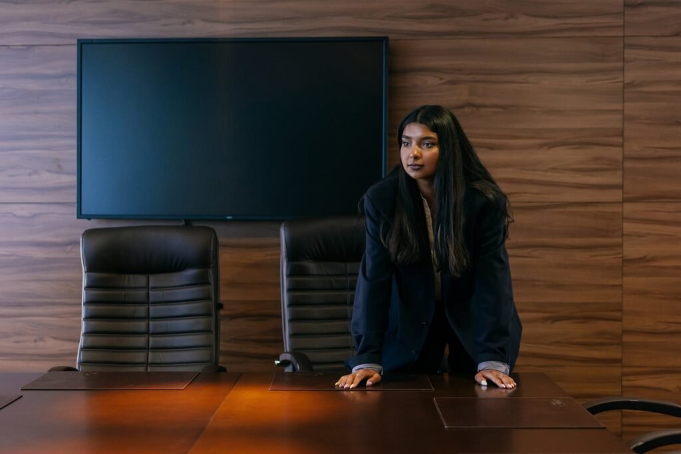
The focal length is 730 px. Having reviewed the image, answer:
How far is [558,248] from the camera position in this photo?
12.6ft

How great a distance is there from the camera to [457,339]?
8.35ft

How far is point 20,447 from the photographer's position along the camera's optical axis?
1.70 m

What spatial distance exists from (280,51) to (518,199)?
1.47m

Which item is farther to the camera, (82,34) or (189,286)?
(82,34)

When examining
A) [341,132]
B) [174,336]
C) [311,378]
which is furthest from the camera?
[341,132]

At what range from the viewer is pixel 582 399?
3859 mm

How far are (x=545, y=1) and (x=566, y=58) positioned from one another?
0.32 metres

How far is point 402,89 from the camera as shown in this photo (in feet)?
12.6

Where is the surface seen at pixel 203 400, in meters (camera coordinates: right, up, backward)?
(-0.40, -0.51, -2.13)

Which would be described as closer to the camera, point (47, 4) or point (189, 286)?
point (189, 286)

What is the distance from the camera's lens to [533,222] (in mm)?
3857

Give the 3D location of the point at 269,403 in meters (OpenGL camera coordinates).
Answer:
(-0.21, -0.50, -2.09)

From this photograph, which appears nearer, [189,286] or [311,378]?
[311,378]

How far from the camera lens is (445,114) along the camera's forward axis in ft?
8.00

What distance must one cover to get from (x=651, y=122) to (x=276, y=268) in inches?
83.4

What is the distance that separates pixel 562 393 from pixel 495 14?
7.47ft

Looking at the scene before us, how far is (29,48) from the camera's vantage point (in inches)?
152

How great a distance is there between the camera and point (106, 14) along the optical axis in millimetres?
3850

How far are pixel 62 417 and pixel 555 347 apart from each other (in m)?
2.69

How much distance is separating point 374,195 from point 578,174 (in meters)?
1.75

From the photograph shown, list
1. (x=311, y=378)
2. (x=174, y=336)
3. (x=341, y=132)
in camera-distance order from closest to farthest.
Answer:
(x=311, y=378), (x=174, y=336), (x=341, y=132)

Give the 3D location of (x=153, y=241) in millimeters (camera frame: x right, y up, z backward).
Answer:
(-835, -64, -3244)
